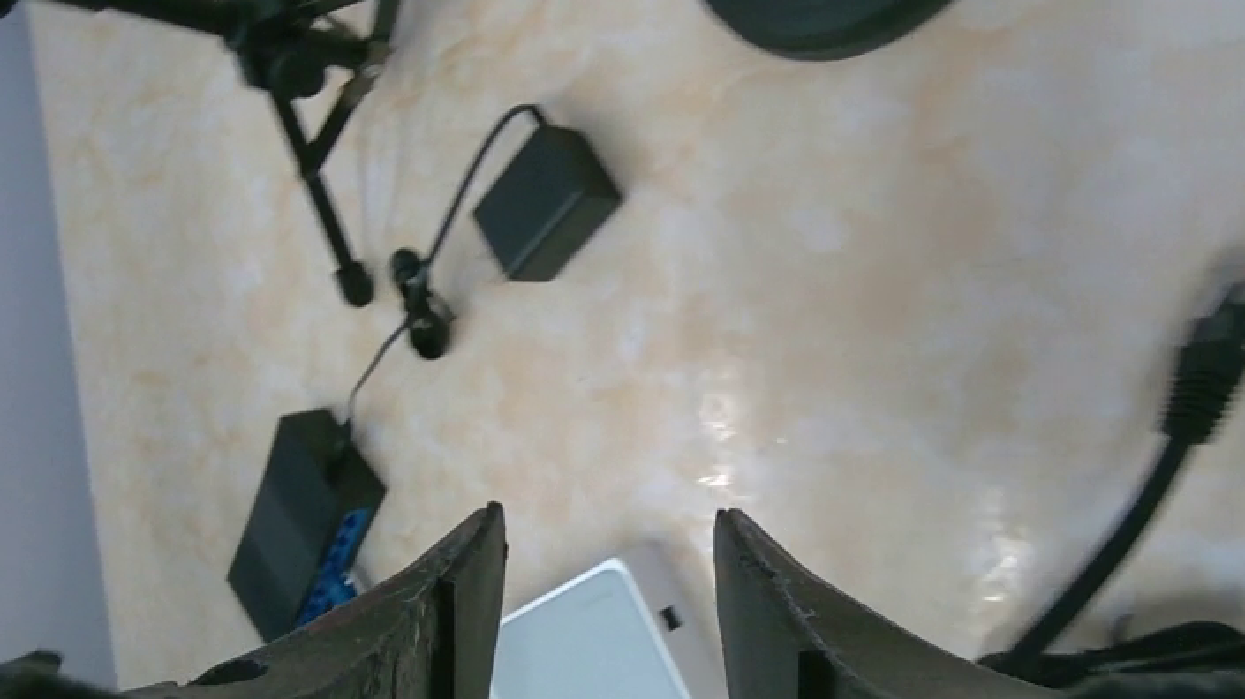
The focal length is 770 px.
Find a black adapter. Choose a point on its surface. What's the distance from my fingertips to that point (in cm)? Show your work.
Where the fingertips would meet: at (608, 529), depth ≈ 14.9 cm
Black adapter: at (553, 198), depth ≈ 26.9 cm
Ahead = object depth − fingertip depth = 26.9 − 14.9 = 12.0 cm
Right of the fingertips ≈ -2.3 cm
Down from the fingertips ≈ -10.0 cm
Total distance = √(ahead² + right² + down²) = √(12.0² + (-2.3)² + (-10.0)²) = 15.8 cm
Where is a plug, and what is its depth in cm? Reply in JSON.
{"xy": [1214, 360], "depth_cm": 17.0}
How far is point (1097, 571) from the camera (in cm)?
18.4
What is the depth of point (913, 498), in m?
0.232
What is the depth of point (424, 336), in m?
0.339
